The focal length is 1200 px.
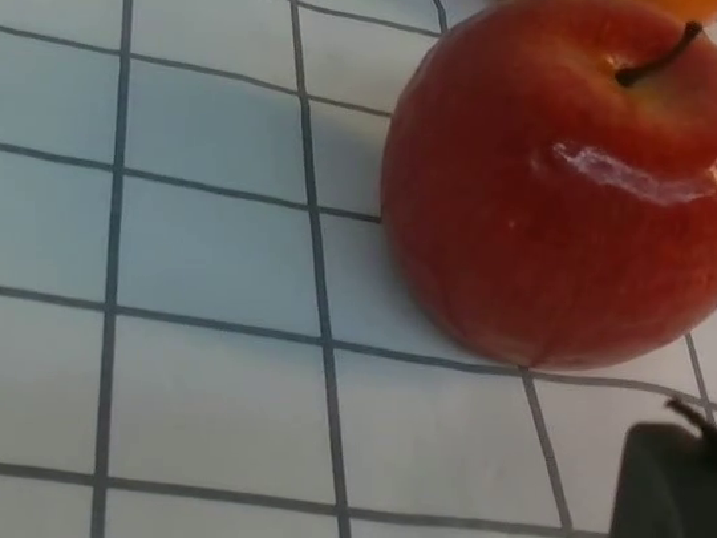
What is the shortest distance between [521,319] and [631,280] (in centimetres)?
2.2

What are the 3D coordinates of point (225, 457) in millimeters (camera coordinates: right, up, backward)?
(-25, -36, -229)

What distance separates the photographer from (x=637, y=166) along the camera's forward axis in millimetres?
224

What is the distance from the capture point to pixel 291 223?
0.270 m

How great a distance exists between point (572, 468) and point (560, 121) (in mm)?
79

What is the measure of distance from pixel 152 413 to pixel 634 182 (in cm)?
10.0

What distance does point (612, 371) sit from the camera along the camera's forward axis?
0.917 feet

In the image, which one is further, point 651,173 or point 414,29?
point 414,29

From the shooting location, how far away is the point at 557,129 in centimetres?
22.3

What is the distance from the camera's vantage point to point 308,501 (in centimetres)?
22.9

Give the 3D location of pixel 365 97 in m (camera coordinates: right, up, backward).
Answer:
(0.002, 0.044, -0.310)

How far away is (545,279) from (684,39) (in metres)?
0.059

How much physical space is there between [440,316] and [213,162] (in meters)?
0.065

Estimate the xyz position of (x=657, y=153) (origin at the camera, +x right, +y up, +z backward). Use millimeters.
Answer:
(54, 21, -226)

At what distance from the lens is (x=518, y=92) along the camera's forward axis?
0.743ft

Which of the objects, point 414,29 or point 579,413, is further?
point 414,29

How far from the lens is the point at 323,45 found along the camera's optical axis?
317mm

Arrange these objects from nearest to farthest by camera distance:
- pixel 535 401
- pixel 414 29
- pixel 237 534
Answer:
pixel 237 534, pixel 535 401, pixel 414 29

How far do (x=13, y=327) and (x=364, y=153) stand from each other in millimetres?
104

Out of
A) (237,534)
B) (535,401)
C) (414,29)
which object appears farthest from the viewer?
(414,29)

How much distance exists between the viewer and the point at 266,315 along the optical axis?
250 millimetres

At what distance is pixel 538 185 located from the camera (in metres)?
0.223
